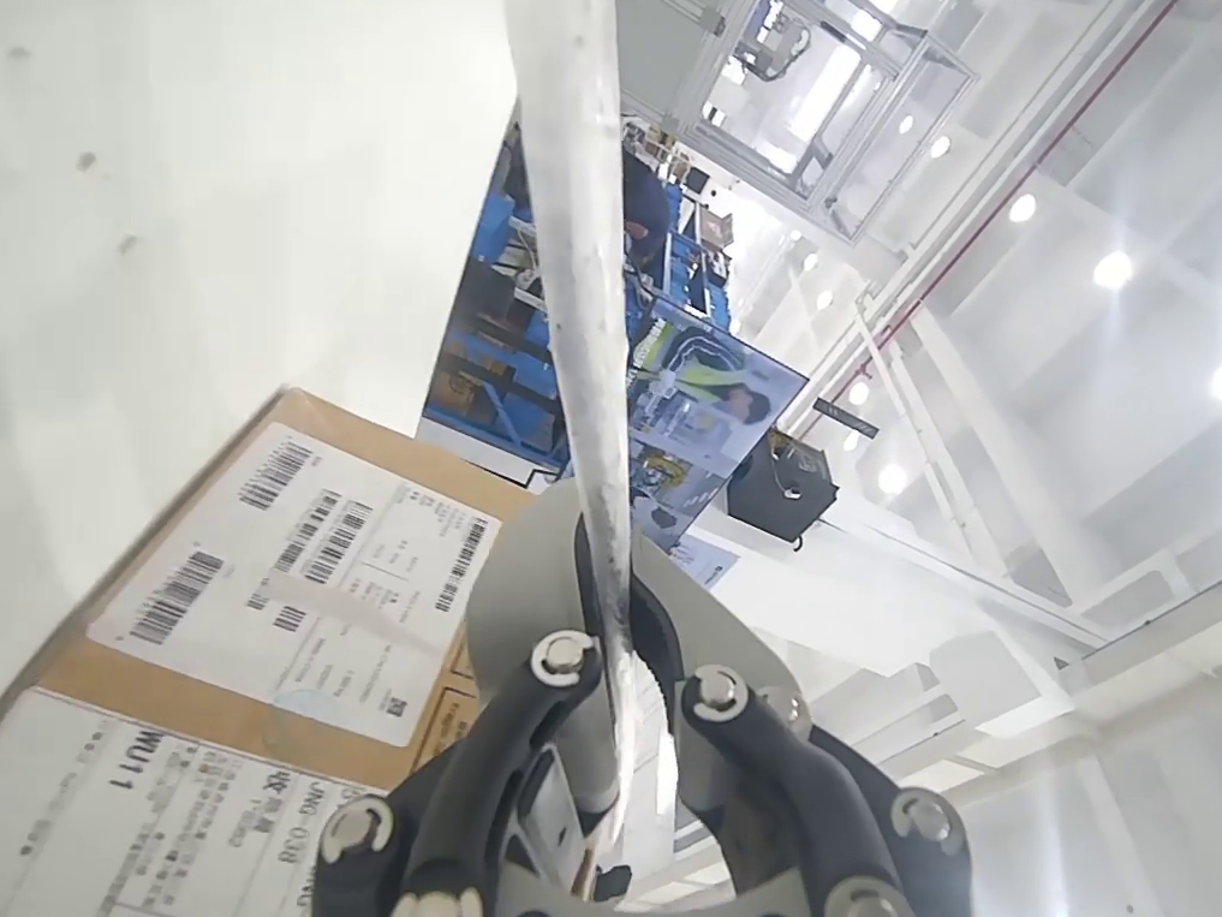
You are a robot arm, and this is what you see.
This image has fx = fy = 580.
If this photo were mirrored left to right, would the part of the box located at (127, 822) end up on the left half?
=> no
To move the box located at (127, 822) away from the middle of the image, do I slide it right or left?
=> left
